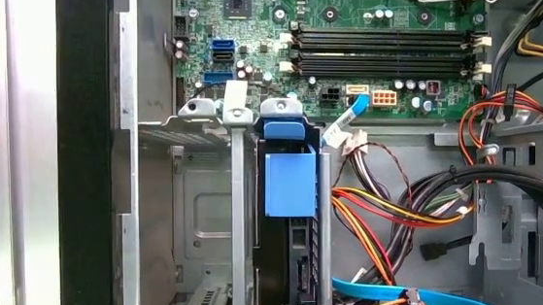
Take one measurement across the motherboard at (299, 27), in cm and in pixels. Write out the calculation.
Actual size ~ 24.6 cm
Edges: (175, 27), (486, 27)
Size in pixels = 486 - 175 = 311 px
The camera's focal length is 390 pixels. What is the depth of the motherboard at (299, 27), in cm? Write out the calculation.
Depth = focal length * actual size / size in pixels = 390 * 24.6 / 311 = 30.8 cm
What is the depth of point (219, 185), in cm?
31.3
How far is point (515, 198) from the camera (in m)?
0.27
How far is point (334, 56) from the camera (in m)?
0.29
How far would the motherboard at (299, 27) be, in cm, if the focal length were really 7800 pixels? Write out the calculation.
Depth = focal length * actual size / size in pixels = 7800 * 24.6 / 311 = 617.0 cm
